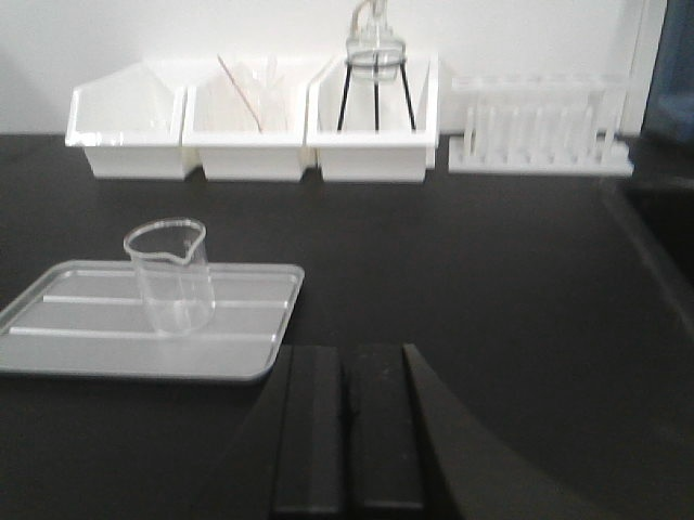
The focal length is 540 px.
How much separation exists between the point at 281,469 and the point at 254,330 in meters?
0.340

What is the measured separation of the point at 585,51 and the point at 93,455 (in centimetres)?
78.3

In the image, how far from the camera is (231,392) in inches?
13.88

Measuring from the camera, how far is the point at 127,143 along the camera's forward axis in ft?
2.292

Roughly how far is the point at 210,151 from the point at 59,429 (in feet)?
1.439

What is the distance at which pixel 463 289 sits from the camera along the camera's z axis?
0.460 meters

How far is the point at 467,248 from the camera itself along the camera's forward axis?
52.4 cm

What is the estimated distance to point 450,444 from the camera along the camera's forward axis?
7.9cm

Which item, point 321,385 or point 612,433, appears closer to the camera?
point 321,385

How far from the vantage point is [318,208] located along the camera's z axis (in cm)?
62.3

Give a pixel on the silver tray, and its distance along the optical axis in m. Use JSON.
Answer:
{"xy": [65, 347], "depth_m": 0.402}

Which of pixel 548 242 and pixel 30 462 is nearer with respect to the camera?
pixel 30 462

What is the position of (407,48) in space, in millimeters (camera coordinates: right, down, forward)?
(91, -298, 816)

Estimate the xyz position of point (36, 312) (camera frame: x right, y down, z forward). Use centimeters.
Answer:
(-25.5, 5.6, 44.4)

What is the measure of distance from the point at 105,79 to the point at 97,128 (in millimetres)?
78

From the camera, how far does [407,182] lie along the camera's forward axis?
68.3 cm

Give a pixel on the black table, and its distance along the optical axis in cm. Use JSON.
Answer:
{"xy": [488, 283], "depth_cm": 46.9}

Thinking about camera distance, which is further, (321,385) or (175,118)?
(175,118)

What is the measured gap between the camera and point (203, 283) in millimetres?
426
